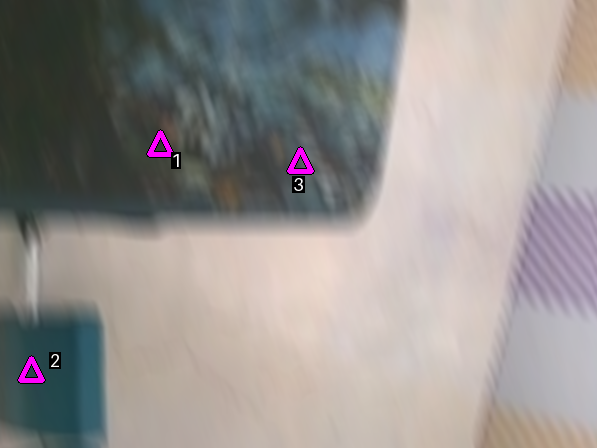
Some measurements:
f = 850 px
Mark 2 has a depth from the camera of 151 millimetres.
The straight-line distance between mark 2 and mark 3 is 66 millimetres.
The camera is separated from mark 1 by 130 millimetres.
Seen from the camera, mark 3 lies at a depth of 172 millimetres.
